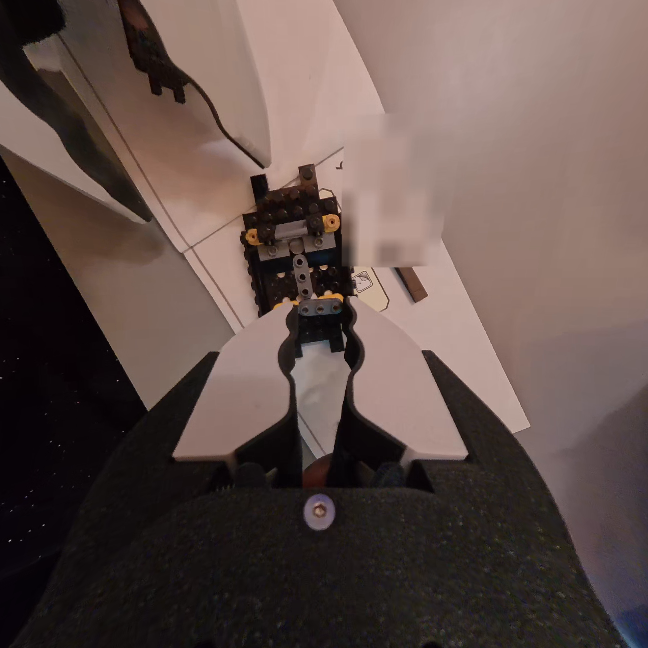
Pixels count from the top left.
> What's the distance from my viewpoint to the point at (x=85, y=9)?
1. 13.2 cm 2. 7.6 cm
1
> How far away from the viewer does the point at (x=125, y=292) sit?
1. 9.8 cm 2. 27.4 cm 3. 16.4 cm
3
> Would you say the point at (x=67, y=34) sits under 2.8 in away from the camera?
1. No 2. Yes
1
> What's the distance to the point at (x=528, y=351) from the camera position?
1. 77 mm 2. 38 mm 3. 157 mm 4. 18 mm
3
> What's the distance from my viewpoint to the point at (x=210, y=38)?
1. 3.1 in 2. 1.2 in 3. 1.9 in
1
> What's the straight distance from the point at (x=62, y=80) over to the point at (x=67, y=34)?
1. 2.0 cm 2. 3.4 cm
1
